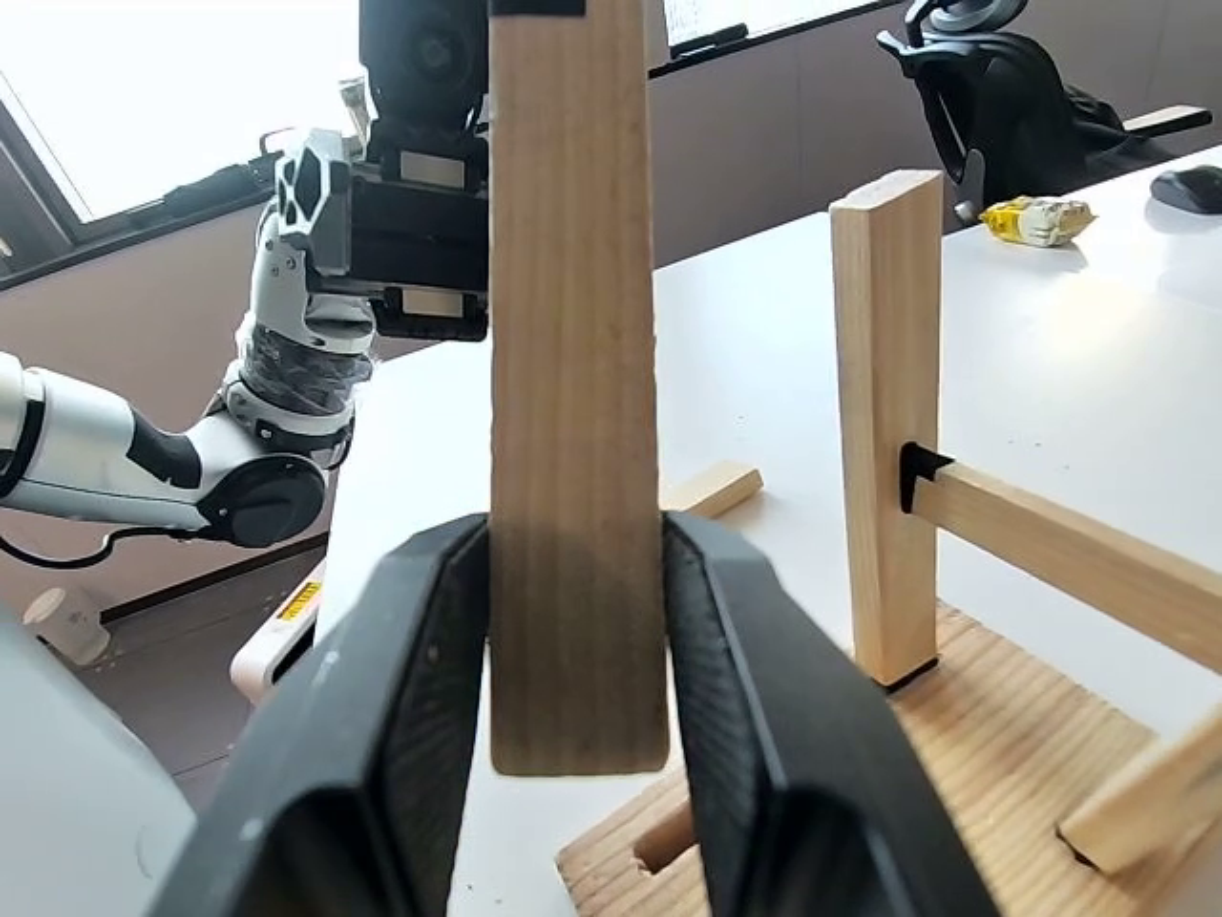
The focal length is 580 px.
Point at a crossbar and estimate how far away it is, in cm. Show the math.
Position in the image: (1060, 547)
Endpoints: (1062, 591), (1098, 521)
Size in pixels = √((1098 - 1062)² + (591 - 521)²) = 79 px
Physical size ≈ 2.5 cm
Distance from the camera = focal length · physical size / size in pixels = 580 · 2.5 / 79 = 18.4 cm
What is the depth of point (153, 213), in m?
1.108
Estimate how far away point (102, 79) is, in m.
1.029
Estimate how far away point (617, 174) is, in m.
0.102
